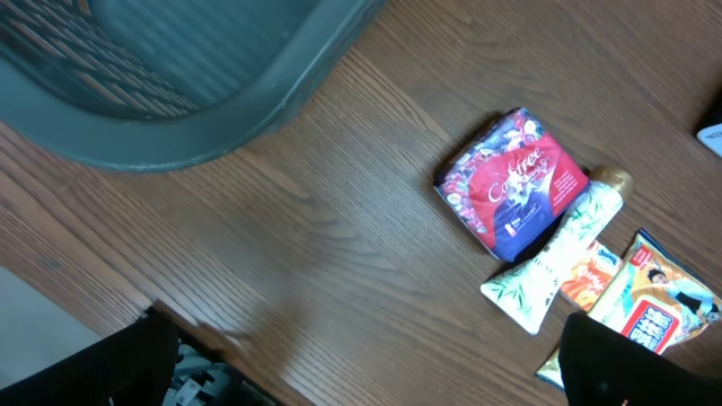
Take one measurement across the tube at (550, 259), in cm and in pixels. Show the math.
Physical size ≈ 21.8 cm
Opposite edges: (506, 312), (625, 171)
Size in the image = √((625 - 506)² + (312 - 171)²) = 185 px
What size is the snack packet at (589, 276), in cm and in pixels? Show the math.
Physical size ≈ 7.4 cm
Opposite edges: (572, 301), (609, 250)
Size in the image = √((609 - 572)² + (301 - 250)²) = 63 px
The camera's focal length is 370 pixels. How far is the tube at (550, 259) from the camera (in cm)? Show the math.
Distance from the camera = focal length · physical size / size in the image = 370 · 21.8 / 185 = 43.6 cm
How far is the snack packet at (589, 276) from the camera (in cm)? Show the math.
Distance from the camera = focal length · physical size / size in the image = 370 · 7.4 / 63 = 43.5 cm
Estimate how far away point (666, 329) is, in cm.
47.0
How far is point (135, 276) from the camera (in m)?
0.395
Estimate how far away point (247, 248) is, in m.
0.408
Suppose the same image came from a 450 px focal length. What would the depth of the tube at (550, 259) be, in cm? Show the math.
Distance from the camera = focal length · physical size / size in the image = 450 · 21.8 / 185 = 53.0 cm
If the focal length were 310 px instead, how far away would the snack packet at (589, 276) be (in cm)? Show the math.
Distance from the camera = focal length · physical size / size in the image = 310 · 7.4 / 63 = 36.4 cm
